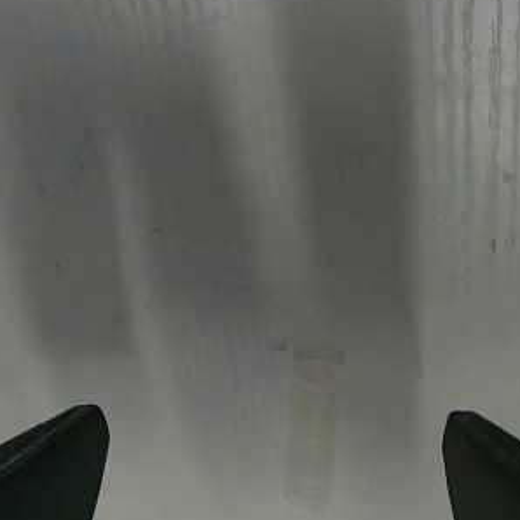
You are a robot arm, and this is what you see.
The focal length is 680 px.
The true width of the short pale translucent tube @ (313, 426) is 0.011 m.
